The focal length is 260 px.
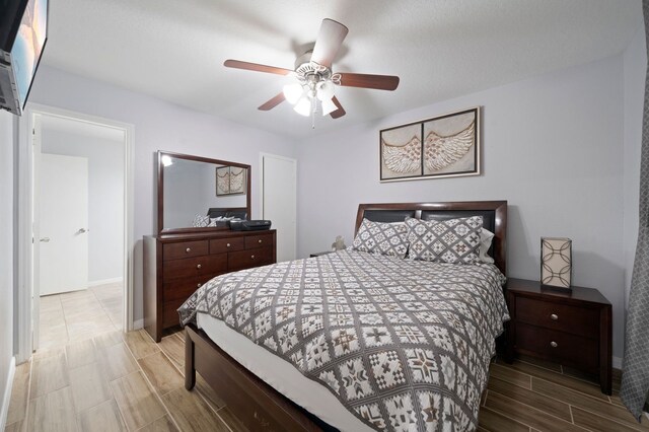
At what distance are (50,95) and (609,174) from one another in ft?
15.6

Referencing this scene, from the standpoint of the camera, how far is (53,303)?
338 centimetres

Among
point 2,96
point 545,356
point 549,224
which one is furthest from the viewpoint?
point 549,224

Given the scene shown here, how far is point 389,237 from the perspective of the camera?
8.94 ft

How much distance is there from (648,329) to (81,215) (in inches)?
244

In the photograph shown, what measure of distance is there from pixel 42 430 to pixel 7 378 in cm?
59

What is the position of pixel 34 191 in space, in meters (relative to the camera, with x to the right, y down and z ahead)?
(-2.55, -0.22, 2.29)

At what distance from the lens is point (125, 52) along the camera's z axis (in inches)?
80.1

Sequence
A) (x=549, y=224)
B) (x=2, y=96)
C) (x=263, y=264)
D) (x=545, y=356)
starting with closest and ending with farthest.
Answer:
1. (x=2, y=96)
2. (x=545, y=356)
3. (x=549, y=224)
4. (x=263, y=264)

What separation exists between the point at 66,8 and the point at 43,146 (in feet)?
10.9

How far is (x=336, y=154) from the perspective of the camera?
3.89 meters

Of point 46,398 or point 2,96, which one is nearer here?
point 2,96

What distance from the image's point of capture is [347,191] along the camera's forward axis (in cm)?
375

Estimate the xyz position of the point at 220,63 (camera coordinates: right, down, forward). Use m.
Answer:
(-0.88, -1.30, 2.20)

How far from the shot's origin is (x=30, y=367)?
2.02 meters

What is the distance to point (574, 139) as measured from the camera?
2.21 metres

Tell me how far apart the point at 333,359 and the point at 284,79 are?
2382 mm

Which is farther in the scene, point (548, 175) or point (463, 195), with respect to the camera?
point (463, 195)

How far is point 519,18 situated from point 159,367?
3.58 meters

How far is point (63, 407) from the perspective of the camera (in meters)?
1.61

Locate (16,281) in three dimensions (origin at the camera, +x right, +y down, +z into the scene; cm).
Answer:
(-253, 54, 213)

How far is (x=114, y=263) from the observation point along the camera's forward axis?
14.8 feet

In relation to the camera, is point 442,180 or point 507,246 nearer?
point 507,246
